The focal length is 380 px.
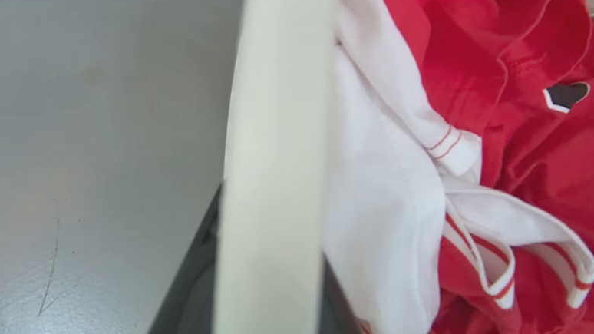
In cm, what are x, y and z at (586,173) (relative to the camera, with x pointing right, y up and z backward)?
(13.9, -0.3, -19.8)

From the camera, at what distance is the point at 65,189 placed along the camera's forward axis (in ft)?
0.535

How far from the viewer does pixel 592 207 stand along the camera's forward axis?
0.196 meters

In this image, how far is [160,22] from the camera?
0.169 metres

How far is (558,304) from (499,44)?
10.1 cm

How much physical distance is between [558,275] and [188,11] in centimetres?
18.6

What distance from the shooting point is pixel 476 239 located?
5.71 inches

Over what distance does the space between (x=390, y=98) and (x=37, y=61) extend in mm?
150

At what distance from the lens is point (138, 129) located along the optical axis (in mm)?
172

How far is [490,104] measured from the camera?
161 mm

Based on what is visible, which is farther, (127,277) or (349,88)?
(127,277)

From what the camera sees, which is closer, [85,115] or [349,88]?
[349,88]

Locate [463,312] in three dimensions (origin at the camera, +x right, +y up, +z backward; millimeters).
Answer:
(71, -63, -172)

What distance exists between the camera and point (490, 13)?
16.6 centimetres

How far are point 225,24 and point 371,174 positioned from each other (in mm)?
103

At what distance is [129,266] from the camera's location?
0.590ft

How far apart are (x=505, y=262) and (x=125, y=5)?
187mm

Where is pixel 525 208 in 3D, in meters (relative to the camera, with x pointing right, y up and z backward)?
(0.079, -0.015, -0.142)

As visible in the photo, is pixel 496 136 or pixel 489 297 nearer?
pixel 489 297

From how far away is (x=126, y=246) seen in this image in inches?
7.01
